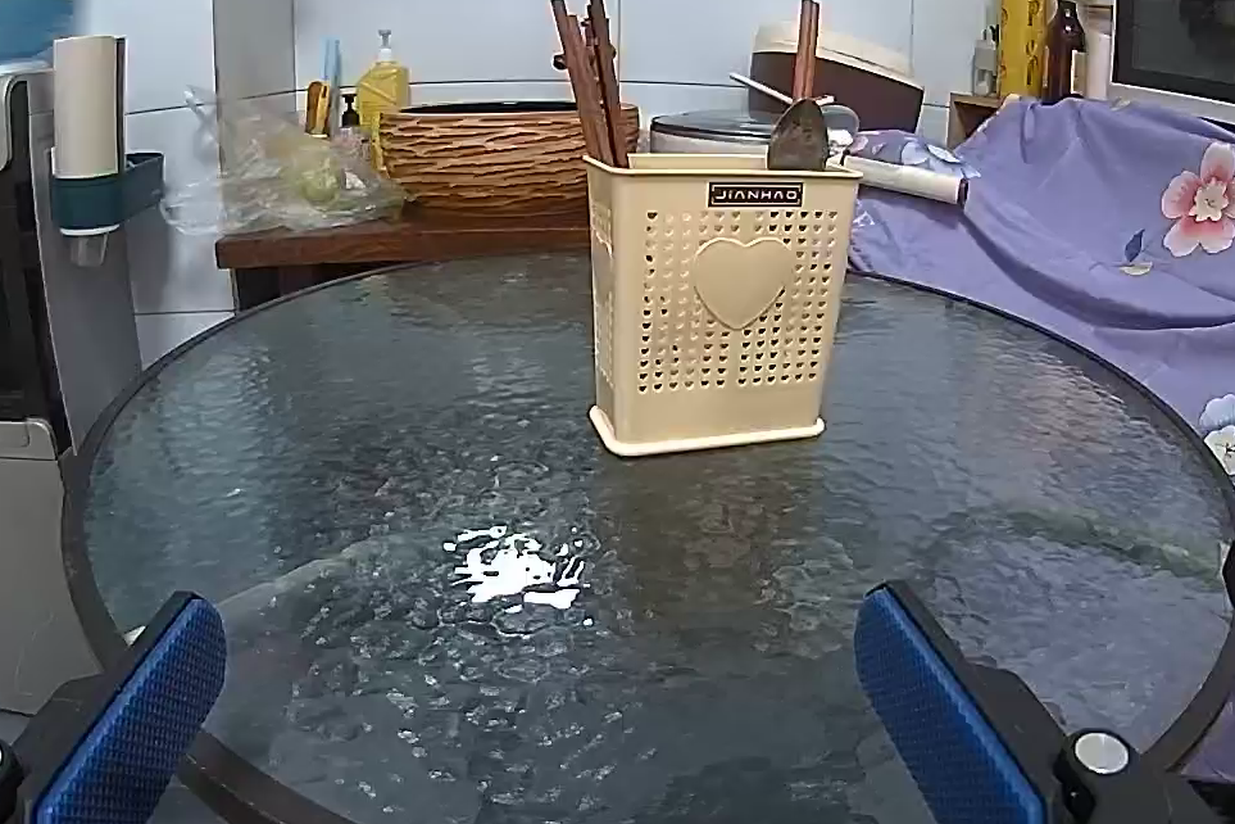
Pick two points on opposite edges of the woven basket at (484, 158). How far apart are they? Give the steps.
Actual size ≈ 14.0 cm
Opposite edges: (483, 104), (483, 209)
Apparent size = 209 − 104 = 105 px
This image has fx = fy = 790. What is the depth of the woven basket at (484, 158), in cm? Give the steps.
Depth = focal length × actual size / apparent size = 790 × 14.0 / 105 = 105.3 cm
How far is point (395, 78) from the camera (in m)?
1.300
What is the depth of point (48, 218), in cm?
79.3
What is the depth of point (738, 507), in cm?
38.4
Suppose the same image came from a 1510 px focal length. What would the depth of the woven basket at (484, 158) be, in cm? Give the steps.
Depth = focal length × actual size / apparent size = 1510 × 14.0 / 105 = 201.3 cm
